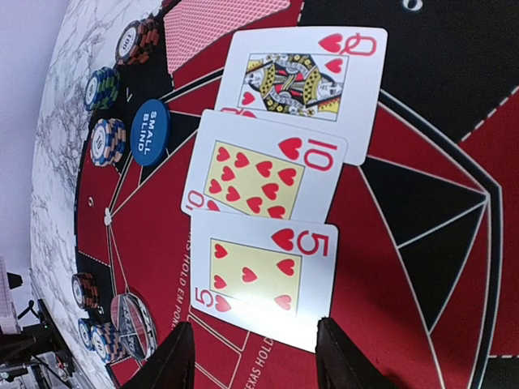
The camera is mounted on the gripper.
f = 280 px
To reach the blue button seen at (150, 126), the hand has to go left.
Right now, the card seen at (309, 77) is 11.2 centimeters from the gripper tips.
For the fingertips to be even with the blue button seen at (150, 126), the arm must advance 12.6 centimeters.
